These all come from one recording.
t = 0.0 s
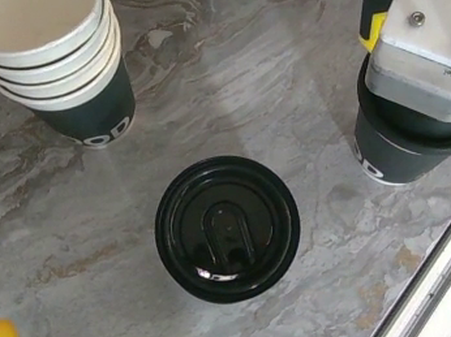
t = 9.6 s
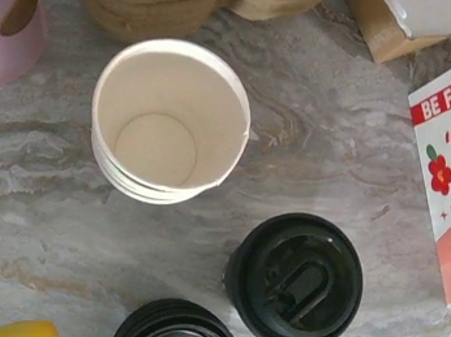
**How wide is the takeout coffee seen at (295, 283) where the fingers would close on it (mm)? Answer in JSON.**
{"result_mm": 87}

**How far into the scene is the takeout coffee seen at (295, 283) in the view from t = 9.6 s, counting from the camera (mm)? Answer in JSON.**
{"result_mm": 321}

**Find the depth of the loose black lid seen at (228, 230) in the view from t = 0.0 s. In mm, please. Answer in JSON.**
{"result_mm": 331}

